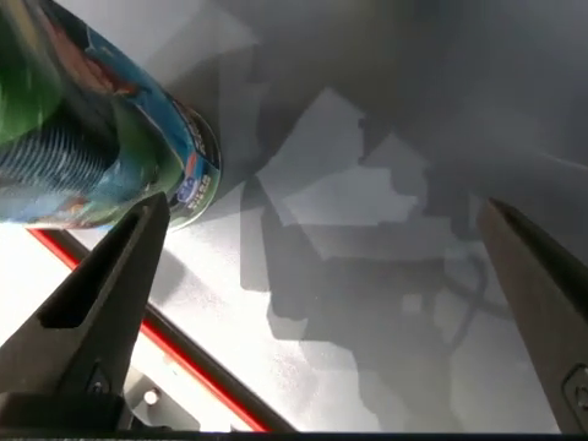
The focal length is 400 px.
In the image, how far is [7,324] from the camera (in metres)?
0.226

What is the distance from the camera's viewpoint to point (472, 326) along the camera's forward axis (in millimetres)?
202

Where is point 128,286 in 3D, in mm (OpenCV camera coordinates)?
(-38, 15, 93)

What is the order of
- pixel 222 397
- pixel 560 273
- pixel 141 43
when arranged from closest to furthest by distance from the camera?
pixel 560 273, pixel 222 397, pixel 141 43

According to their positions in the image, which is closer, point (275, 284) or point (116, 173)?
point (116, 173)

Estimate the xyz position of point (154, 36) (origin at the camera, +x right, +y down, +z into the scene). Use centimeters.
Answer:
(-8.0, -10.6, 22.9)

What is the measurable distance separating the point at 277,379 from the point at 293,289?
4.6 cm

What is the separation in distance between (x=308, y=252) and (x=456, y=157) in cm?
9.4

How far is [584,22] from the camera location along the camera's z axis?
21.8cm

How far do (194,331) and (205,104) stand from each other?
0.402 feet

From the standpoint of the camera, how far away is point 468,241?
0.678 ft

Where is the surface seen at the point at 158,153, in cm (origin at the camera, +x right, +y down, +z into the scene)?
(-4.8, -2.3, 14.0)

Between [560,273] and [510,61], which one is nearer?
[560,273]

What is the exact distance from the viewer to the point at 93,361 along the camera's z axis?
0.075 metres

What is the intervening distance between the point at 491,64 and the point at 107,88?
19.8 cm

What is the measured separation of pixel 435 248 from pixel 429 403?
0.078 m

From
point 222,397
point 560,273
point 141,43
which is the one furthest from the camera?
point 141,43

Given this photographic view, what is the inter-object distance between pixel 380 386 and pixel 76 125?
6.97 inches

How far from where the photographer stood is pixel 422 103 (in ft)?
0.706

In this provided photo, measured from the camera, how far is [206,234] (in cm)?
21.3

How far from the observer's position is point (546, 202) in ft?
0.682

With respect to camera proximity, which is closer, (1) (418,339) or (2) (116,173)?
(2) (116,173)

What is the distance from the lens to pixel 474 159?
211 mm
